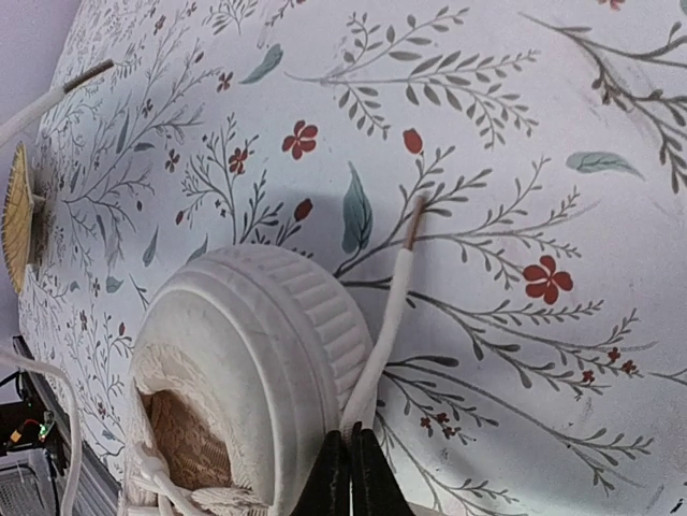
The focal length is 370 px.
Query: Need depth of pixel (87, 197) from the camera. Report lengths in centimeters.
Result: 25.8 cm
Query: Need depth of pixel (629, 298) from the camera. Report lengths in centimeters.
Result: 8.3 cm
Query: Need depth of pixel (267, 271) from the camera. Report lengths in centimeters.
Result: 10.1 cm
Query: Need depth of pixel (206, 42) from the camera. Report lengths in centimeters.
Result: 18.2 cm
